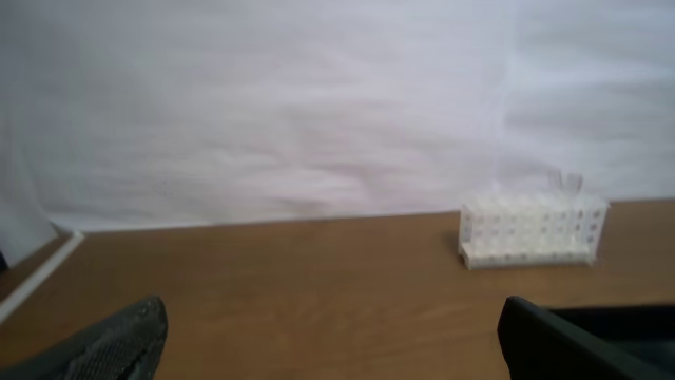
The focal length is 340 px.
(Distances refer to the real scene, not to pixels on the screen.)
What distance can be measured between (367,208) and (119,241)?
481mm

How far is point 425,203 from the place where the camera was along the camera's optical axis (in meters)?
0.66

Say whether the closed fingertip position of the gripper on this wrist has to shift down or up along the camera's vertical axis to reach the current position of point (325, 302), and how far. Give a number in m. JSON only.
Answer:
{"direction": "down", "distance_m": 0.111}

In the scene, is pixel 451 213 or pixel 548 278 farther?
pixel 451 213

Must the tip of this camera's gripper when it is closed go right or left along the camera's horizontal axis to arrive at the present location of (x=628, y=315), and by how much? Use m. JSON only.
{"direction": "right", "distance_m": 0.300}

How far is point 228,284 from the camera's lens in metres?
0.50

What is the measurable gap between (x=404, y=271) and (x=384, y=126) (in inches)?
10.11

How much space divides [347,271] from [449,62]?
0.38 meters

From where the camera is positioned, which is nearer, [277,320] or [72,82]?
[277,320]

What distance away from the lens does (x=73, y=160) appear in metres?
0.64

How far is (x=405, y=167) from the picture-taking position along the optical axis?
0.64 meters

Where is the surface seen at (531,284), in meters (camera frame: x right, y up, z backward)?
(0.268, -0.124, -0.452)

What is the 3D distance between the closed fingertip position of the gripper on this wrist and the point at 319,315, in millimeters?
353

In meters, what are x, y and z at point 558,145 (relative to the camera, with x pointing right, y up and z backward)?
(0.417, 0.083, -0.618)

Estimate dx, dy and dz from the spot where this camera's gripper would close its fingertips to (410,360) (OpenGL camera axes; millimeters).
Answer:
(84, -141, -258)

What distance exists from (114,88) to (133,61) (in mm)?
61

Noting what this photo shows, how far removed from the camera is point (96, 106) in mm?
603

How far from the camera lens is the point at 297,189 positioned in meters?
0.66

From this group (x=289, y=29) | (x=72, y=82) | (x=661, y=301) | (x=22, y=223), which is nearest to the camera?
(x=661, y=301)

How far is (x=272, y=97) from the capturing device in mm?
590

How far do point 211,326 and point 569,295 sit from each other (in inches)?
17.76

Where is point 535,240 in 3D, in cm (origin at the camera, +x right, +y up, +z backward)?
(28.5, -6.8, -47.1)

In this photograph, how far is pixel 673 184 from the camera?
2.108ft

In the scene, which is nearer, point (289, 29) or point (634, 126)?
point (289, 29)

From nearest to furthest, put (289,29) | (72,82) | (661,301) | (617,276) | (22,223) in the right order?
1. (661,301)
2. (617,276)
3. (289,29)
4. (72,82)
5. (22,223)

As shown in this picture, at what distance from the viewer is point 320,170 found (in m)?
0.64

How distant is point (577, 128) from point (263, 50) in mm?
567
